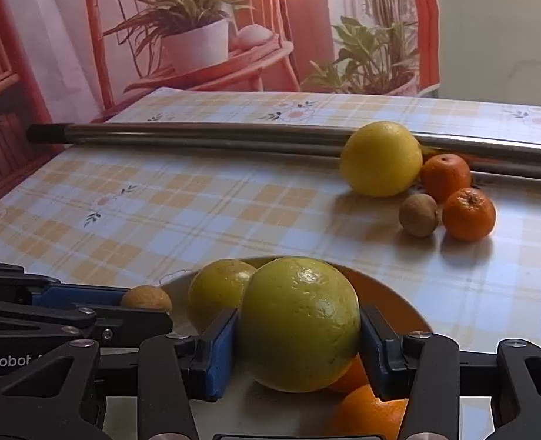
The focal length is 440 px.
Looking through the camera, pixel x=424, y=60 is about 113.8 centimeters away.
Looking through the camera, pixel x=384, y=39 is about 103.4 centimeters away.
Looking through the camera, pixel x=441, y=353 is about 8.5 centimeters away.
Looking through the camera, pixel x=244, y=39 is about 85.4 centimeters away.
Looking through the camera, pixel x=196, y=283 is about 23.0 centimeters away.
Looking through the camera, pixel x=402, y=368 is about 9.3 centimeters away.
